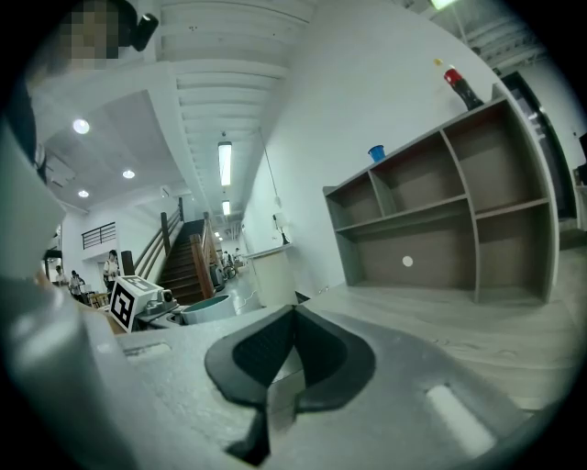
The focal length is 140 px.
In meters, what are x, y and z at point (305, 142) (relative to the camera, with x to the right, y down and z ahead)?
(0.091, -0.780, 1.033)

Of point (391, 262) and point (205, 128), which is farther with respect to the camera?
point (205, 128)

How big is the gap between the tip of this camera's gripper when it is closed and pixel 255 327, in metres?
0.038

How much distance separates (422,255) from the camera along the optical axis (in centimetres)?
47.4

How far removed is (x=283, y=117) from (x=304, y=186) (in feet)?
2.804

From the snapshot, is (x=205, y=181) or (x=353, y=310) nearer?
(x=353, y=310)

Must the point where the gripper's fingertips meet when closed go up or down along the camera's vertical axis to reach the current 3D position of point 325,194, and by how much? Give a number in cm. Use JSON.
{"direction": "up", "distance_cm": 29.6}

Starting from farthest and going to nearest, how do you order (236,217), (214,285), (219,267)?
(236,217)
(219,267)
(214,285)

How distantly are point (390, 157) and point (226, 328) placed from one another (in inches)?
24.67

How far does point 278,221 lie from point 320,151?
840mm

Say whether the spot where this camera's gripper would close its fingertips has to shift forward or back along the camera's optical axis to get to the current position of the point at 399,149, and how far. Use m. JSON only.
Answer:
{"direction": "forward", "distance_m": 0.266}

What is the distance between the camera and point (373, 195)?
641mm

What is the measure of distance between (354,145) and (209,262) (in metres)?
3.833

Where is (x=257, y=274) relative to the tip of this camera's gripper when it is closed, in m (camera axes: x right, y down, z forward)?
(-0.322, 0.281, 1.053)

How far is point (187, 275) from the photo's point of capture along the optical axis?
262.8 cm

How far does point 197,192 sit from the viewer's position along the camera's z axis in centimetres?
275.1

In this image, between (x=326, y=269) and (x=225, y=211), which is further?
(x=225, y=211)

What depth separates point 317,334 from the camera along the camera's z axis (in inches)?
3.00

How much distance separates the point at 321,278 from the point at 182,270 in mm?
3316

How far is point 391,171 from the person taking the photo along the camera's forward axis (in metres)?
0.526

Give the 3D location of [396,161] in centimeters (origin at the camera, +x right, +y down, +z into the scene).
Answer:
(41.2, -30.3, 44.7)

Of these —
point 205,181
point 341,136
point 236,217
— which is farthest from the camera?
point 236,217

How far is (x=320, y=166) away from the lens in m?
0.961

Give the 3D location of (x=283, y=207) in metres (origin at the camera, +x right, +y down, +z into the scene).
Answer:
(-0.137, -0.352, 1.670)

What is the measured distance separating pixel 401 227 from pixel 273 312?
0.678 m

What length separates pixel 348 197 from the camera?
789mm

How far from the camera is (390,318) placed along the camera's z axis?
0.388 m
